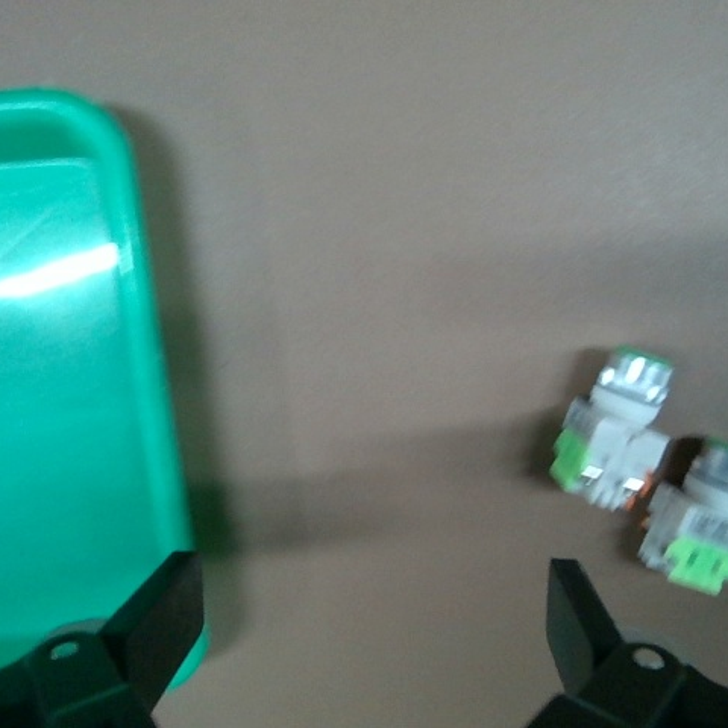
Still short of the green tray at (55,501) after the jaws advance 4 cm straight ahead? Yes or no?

Yes.

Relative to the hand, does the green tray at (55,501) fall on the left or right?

left

